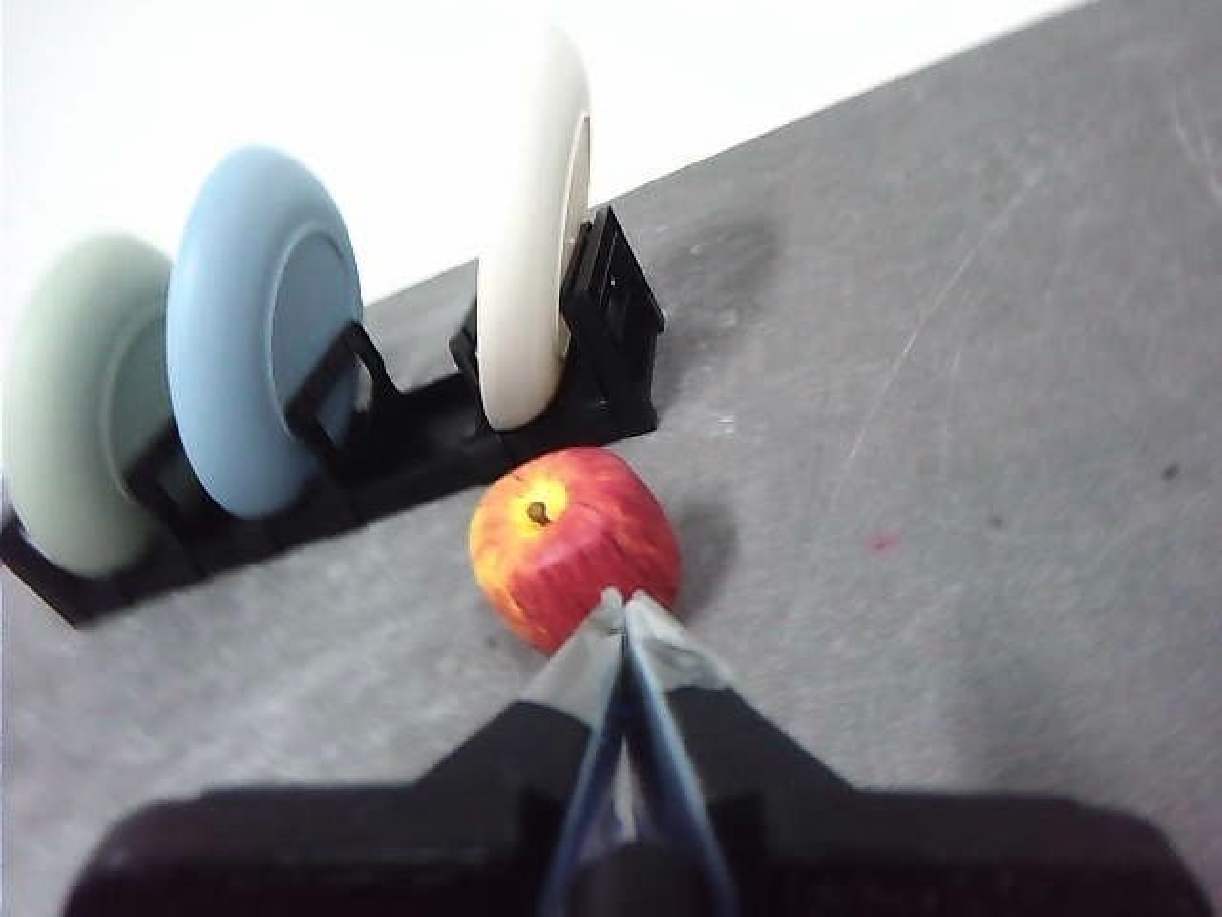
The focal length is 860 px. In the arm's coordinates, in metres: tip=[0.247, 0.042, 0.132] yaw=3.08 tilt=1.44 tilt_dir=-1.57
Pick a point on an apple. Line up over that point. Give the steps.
Apple: pixel (569, 526)
Where the gripper would land: below the image
Error right in the image ≈ -0.045 m
Error up in the image ≈ 0.128 m
Image right, in the arm's axes = (cos(yaw), sin(yaw)) = (cos(3.08), sin(3.08)) = (-0.998, 0.062)
Image up, in the arm's axes = (-sin(yaw), cos(yaw)) = (-0.062, -0.998)
Move = error right · image right + error up · image up = -0.045 · (-0.998, 0.062) + 0.128 · (-0.062, -0.998) = (0.037, -0.131) m
Target = tip + move = (0.247, 0.042) + (0.037, -0.131) = (0.284, -0.089) m
Length of the move = √(0.037² + (-0.131)²) = 0.136 m
Already lined up (within 0.02 m)? 0.136 ≥ 0.02, so no
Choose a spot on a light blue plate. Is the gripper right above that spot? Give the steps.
Light blue plate: pixel (264, 287)
Where the gripper would land: below the image
Error right in the image ≈ -0.173 m
Error up in the image ≈ 0.290 m
Image right, in the arm's axes = (cos(yaw), sin(yaw)) = (cos(3.08), sin(3.08)) = (-0.998, 0.062)
Image up, in the arm's axes = (-sin(yaw), cos(yaw)) = (-0.062, -0.998)
Move = error right · image right + error up · image up = -0.173 · (-0.998, 0.062) + 0.290 · (-0.062, -0.998) = (0.155, -0.300) m
Target = tip + move = (0.247, 0.042) + (0.155, -0.300) = (0.402, -0.258) m
Length of the move = √(0.155² + (-0.300)²) = 0.338 m
Lined up (within 0.02 m)? 0.338 ≥ 0.02, so no
